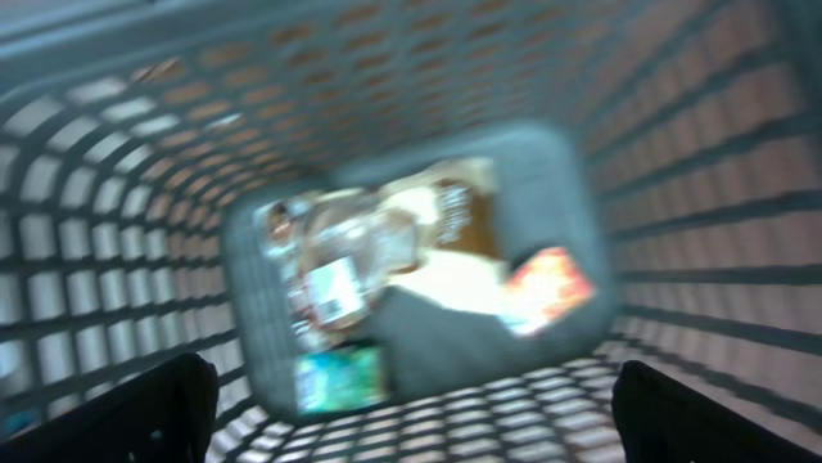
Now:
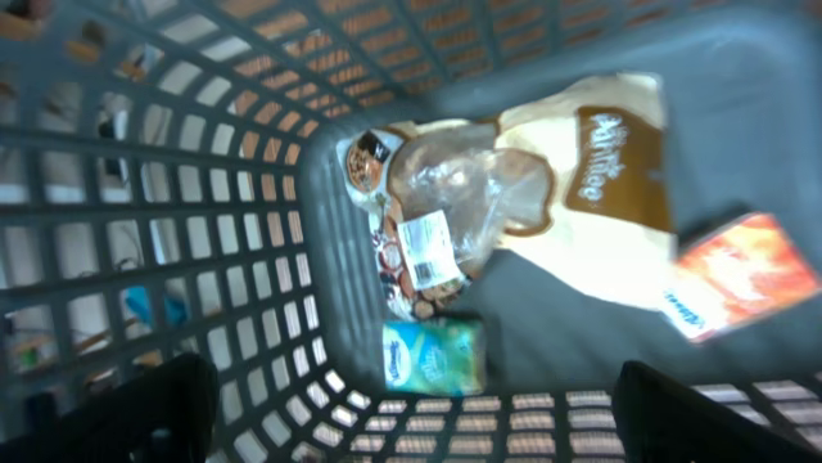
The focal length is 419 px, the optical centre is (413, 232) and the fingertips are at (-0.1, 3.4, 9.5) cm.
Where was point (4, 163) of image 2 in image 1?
out of view
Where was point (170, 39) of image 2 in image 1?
[105, 117]
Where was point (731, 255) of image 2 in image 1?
[542, 274]
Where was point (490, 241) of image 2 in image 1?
[381, 278]
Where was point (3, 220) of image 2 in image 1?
out of view
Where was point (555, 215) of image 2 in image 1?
[426, 254]
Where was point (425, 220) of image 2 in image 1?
[331, 266]
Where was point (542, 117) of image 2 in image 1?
[413, 187]
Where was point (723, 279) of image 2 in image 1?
[540, 292]
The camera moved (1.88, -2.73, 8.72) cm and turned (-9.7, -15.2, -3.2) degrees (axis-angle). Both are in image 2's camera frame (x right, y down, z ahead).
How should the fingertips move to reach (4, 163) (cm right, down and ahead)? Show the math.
In image 1: out of view, so can't triangulate
Depth ≈ 17.4 cm
Right of the camera ≈ -17.2 cm
Down from the camera ≈ -2.9 cm
Offset = (right, down, depth) - fingertips = (-17.2, -2.9, 17.4) - (-0.1, 3.4, 9.5) = (-17.1, -6.3, 7.9) cm
Would closing now pinch that exact spot? no
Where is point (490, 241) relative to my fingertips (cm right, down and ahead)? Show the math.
In image 1: (381, 278)
Lens distortion: small
With the camera's turn undone = (381, 278) rotated by (9.7, 15.2, 3.2) degrees = (493, 208)
Parallax in y = 208 - 241 = -33 px
Pixels from centre = 208 - 232 = -24 px
Depth = (focal length * move down - pixels from centre * move ahead) / parallax = (419 * (-2.73) - (-24) * 8.72) / (-33) = (-1143.87 - (-209.28)) / (-33) = -934.59 / (-33) = 28.3 cm
Right of the camera = (x - centre x) * depth / focal length = (490 - 413) * 28.3 / 419 = 5.2 cm
Down from the camera = (y - centre y) * depth / focal length = (241 - 232) * 28.3 / 419 = 0.6 cm
Offset = (right, down, depth) - fingertips = (5.2, 0.6, 28.3) - (-0.1, 3.4, 9.5) = (5.3, -2.8, 18.8) cm
Would closing now pinch that exact spot? no
